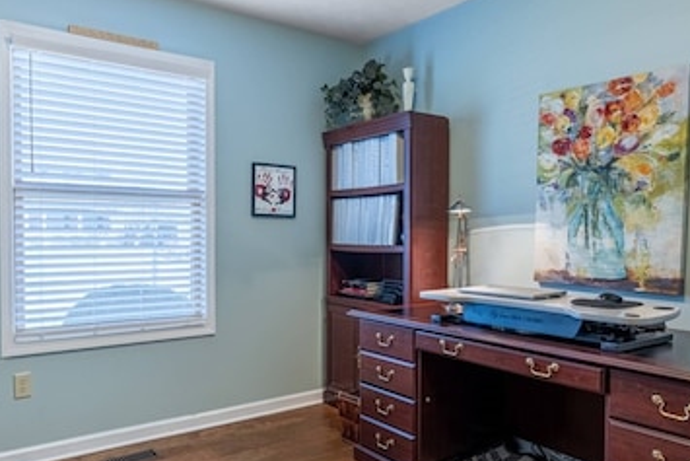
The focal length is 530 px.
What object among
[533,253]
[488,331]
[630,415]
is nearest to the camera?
[630,415]

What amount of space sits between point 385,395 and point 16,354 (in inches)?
71.0

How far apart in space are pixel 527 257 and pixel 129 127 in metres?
2.21

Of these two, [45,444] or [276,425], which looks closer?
[45,444]

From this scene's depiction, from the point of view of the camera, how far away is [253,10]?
3.14 m

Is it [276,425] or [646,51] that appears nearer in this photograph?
[646,51]

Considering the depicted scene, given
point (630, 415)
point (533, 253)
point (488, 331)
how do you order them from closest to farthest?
point (630, 415)
point (488, 331)
point (533, 253)

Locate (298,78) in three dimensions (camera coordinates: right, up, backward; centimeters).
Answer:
(-33, 99, -349)

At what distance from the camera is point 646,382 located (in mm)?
1727

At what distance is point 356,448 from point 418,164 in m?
1.58

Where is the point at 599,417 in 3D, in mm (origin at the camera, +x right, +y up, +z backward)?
(1123, -850, -2566)

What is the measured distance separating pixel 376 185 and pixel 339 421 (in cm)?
146

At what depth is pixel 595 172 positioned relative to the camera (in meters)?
2.61

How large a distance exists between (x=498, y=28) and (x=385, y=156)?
889 mm

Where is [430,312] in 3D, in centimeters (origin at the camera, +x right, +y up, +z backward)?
(41, -42, -277)

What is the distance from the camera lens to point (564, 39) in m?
2.79

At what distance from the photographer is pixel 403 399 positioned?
2471 mm

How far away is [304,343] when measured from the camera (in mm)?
3507

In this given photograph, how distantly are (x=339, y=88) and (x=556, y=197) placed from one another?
1.48 meters

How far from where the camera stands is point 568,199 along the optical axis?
2.70 m

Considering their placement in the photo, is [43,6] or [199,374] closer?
[43,6]

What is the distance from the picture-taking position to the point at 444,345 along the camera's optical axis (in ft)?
7.55

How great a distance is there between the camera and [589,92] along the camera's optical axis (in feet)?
8.68
